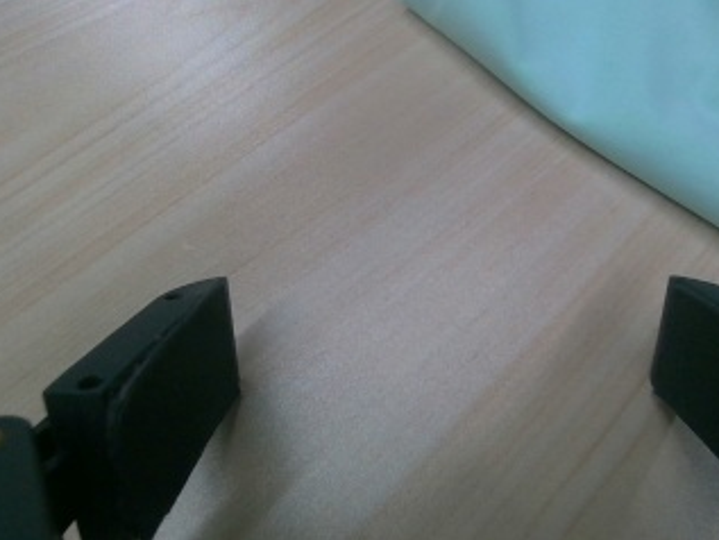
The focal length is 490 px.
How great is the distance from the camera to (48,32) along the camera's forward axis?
0.508 ft

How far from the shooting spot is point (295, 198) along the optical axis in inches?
4.86

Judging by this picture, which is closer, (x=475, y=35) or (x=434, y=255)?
(x=434, y=255)

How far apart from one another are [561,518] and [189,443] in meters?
0.067

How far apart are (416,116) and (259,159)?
0.142 ft

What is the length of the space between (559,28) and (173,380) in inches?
5.11

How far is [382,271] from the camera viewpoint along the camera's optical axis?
0.371 ft

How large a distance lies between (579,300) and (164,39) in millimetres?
139

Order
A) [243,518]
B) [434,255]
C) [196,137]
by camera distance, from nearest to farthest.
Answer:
[243,518], [434,255], [196,137]

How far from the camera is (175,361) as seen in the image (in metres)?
0.072

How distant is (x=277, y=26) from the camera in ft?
0.498

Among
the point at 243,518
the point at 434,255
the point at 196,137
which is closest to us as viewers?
the point at 243,518

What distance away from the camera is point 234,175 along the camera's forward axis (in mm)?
128

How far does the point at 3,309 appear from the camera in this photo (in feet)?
0.379

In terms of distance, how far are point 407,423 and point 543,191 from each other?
0.215ft

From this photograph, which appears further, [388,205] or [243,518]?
[388,205]

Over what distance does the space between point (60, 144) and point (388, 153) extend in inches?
3.43

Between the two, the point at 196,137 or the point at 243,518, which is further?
the point at 196,137

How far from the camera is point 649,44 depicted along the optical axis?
0.127 metres

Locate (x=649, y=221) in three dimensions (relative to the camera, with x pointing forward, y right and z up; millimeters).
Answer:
(114, 70, 12)

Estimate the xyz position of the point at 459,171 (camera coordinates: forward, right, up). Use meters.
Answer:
(0.124, 0.026, 0.025)

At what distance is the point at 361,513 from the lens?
3.60 inches

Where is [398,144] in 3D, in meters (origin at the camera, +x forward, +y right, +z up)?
(0.129, 0.010, 0.033)
